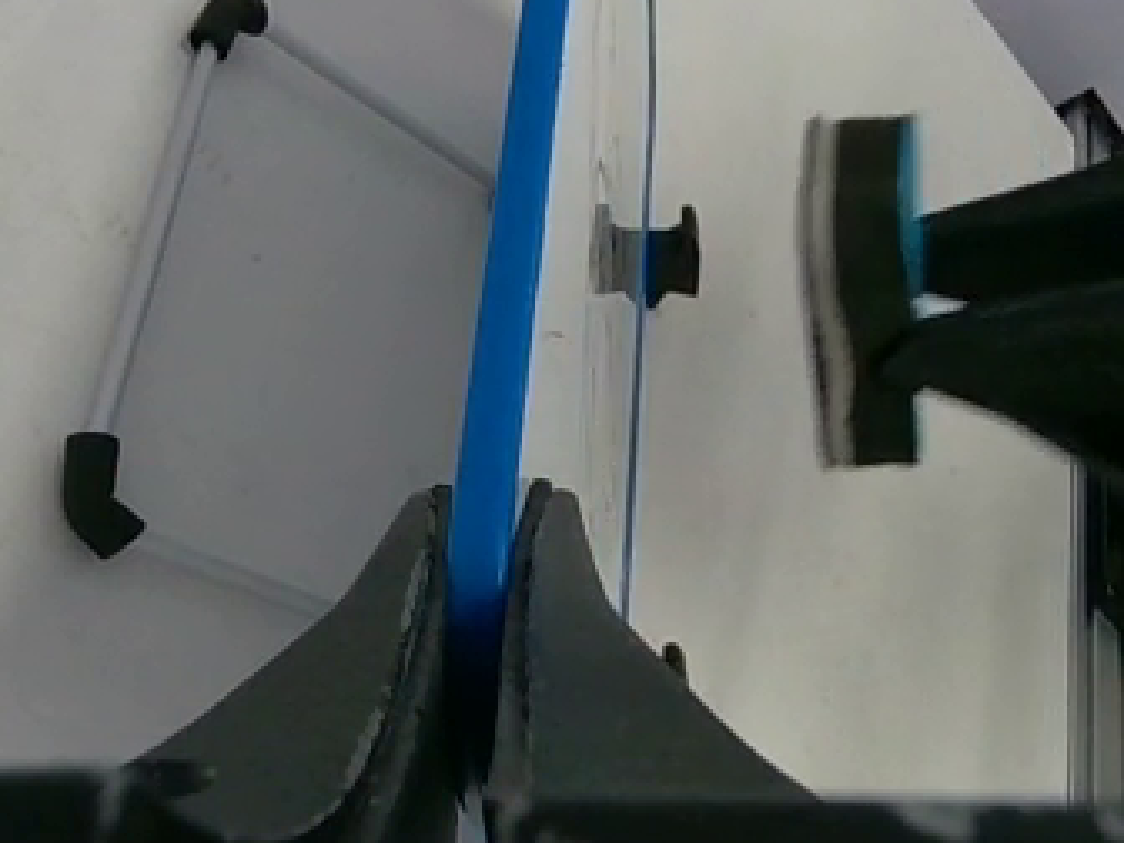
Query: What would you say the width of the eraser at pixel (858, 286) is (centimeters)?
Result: 2.1 cm.
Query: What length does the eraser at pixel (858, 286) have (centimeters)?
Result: 6.9 cm.
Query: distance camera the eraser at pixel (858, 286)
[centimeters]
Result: 23.5 cm.
